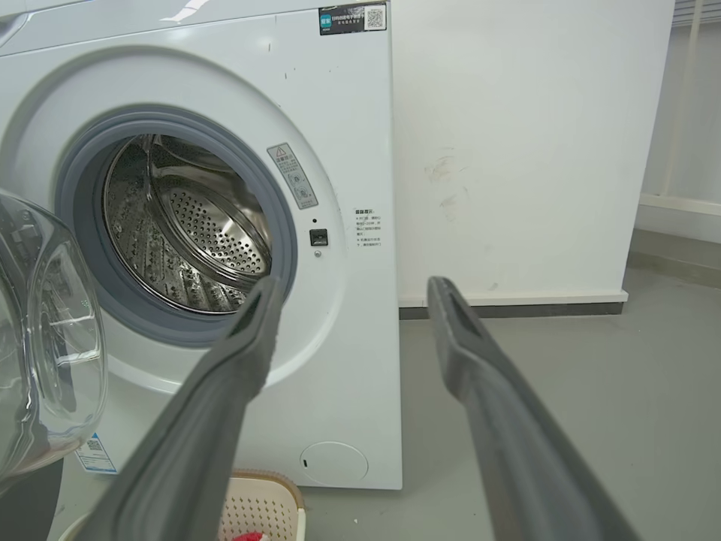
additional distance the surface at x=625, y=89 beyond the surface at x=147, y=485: 83.6 cm
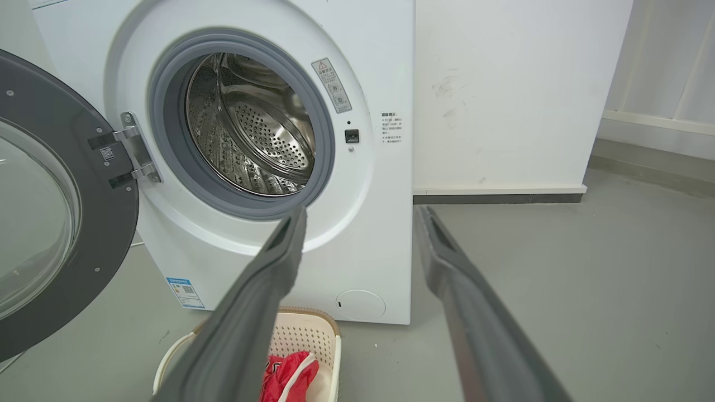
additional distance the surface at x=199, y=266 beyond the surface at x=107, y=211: 16.9 cm
